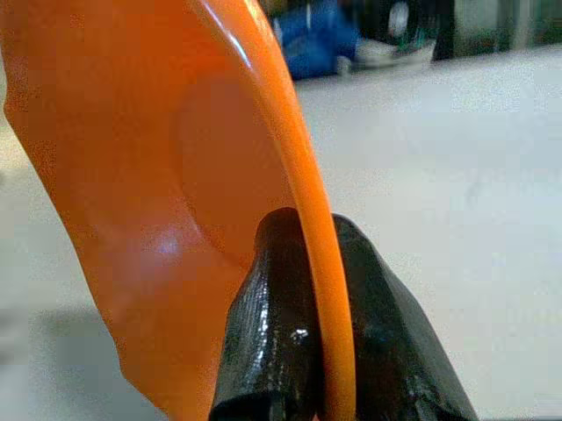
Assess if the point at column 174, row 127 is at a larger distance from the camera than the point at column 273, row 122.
yes
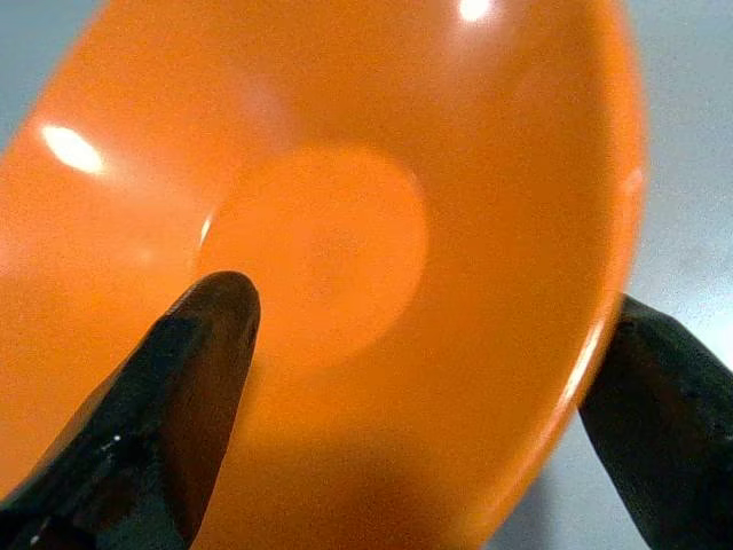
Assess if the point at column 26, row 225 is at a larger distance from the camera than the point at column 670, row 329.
yes
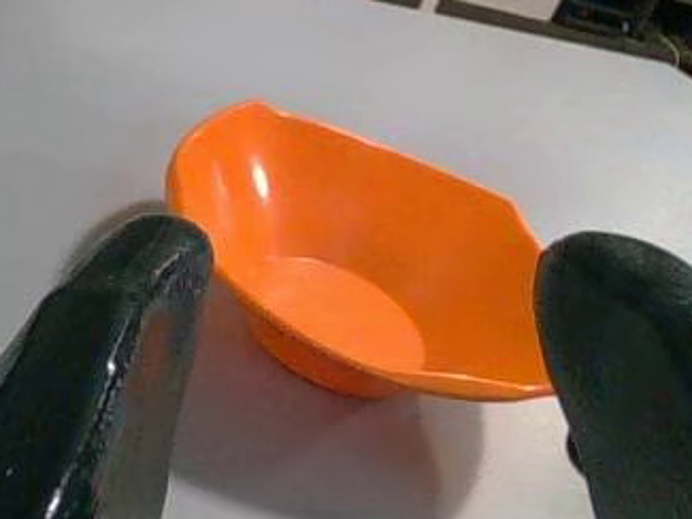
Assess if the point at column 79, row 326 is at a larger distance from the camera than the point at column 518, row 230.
no
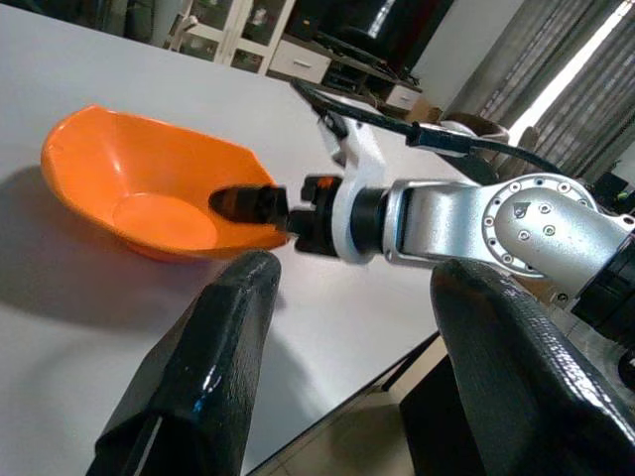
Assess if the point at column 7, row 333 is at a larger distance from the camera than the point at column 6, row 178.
no
